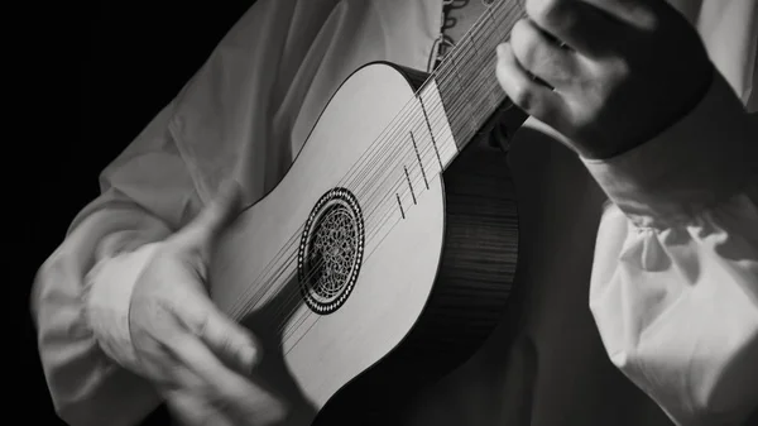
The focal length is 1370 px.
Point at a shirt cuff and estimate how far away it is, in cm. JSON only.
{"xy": [685, 163], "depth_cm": 78.0}
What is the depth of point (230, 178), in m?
1.161
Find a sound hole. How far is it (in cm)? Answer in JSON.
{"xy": [331, 250], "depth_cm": 98.5}
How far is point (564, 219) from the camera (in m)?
0.941
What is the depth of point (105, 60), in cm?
136.3
